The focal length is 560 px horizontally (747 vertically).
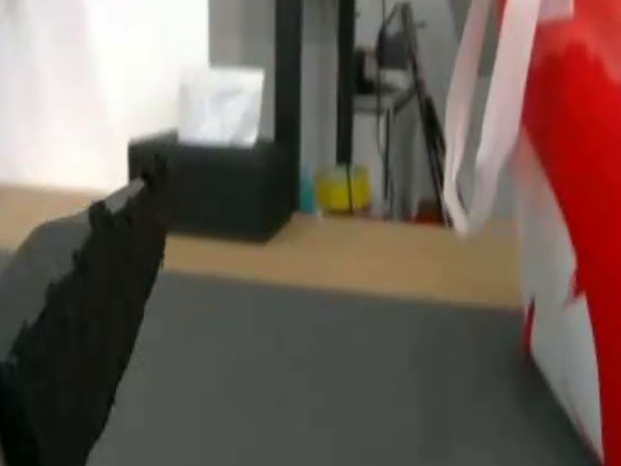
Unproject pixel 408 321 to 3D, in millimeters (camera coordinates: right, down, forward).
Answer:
(99, 65, 548)

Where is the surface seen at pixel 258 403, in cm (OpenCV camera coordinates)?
(-3.7, 9.6, 43.4)

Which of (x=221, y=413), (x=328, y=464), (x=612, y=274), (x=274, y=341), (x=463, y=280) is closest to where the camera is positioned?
(x=612, y=274)

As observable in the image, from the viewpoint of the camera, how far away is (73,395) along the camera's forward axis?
87 millimetres

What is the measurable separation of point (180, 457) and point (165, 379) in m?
0.089

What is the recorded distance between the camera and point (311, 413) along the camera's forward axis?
423 millimetres

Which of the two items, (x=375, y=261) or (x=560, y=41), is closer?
(x=560, y=41)

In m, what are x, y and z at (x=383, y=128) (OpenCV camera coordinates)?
(0.278, -0.293, 2.040)

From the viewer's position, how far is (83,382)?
9.0 cm

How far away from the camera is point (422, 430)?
39.9 centimetres

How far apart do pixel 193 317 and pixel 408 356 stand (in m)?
0.215

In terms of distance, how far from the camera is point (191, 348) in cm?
51.0

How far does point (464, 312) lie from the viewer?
0.567 m

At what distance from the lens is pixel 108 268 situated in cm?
9.7

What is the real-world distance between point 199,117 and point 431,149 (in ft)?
6.804

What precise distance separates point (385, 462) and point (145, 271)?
296 millimetres

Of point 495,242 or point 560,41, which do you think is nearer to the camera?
point 560,41

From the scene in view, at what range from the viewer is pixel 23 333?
0.078m

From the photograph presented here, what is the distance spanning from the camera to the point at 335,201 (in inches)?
44.52

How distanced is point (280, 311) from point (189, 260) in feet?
0.613

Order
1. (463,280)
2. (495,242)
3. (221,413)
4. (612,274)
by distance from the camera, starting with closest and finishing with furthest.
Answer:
(612,274), (221,413), (463,280), (495,242)

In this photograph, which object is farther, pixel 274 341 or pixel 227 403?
pixel 274 341

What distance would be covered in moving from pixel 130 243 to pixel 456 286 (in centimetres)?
56.6
